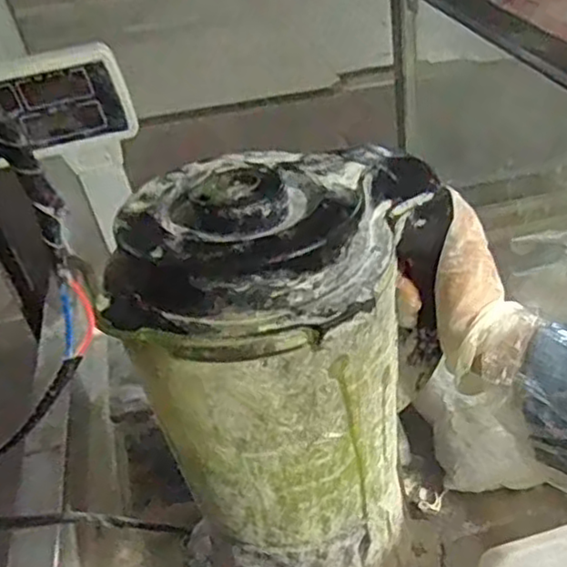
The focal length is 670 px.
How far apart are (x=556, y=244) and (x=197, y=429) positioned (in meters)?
0.97

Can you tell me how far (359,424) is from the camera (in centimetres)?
35.4

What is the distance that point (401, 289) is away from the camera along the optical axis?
43.0 centimetres

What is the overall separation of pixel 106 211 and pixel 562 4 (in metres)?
0.60

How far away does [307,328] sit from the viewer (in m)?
0.30

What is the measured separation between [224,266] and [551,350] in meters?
0.19

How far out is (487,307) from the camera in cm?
40.0

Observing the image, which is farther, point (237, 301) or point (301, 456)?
point (301, 456)

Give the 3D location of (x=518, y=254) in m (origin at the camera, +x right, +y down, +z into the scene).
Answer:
(0.417, -0.050, 1.155)

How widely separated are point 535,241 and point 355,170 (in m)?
0.89

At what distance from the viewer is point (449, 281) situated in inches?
15.96

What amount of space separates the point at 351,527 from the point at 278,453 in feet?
0.31

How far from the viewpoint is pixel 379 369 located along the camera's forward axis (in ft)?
1.15

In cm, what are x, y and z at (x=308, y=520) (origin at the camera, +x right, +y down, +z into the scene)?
(1.5, 13.8, 37.6)

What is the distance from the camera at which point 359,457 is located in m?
0.37

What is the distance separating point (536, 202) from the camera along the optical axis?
117.4 cm

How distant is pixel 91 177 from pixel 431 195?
2.001ft

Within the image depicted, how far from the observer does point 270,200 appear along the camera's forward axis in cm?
32.9

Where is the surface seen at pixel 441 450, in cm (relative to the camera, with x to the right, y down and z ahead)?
(19.1, 20.1, 76.8)

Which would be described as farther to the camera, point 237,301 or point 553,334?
point 553,334
